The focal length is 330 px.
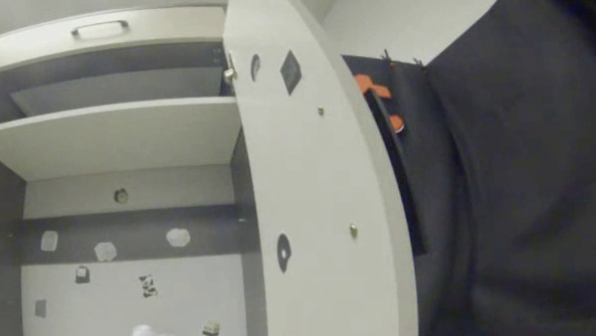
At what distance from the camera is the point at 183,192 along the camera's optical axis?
26.94 inches

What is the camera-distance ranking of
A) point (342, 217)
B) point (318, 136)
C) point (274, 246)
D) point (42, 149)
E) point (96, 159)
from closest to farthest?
point (342, 217) < point (318, 136) < point (274, 246) < point (42, 149) < point (96, 159)

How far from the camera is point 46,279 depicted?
0.49 metres

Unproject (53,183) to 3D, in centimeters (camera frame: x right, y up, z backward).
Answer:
(-56.9, -1.1, -60.1)

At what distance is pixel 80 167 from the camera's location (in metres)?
0.60

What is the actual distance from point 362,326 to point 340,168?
0.11m

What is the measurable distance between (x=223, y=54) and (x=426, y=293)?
0.87 meters

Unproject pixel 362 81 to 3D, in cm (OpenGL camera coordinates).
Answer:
(25.7, 36.1, -113.7)

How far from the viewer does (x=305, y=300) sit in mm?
256

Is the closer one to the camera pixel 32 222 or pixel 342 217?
pixel 342 217

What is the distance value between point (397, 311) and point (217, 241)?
1.853ft

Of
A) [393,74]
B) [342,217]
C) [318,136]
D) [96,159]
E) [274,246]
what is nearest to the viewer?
[342,217]

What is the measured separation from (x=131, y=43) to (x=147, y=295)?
586 millimetres

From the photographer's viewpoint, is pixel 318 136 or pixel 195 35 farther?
pixel 195 35

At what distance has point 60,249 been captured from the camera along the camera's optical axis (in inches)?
20.87

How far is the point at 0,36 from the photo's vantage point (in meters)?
0.44

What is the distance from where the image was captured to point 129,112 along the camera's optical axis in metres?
0.49

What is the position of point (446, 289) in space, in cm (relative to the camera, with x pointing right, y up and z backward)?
(49.4, -35.9, -86.1)

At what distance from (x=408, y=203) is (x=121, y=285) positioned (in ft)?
2.72

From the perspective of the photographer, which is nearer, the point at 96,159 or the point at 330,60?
the point at 330,60

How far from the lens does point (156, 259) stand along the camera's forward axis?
1.939ft

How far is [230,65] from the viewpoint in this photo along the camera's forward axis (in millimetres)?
537

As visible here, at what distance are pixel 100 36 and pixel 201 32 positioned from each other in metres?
0.20
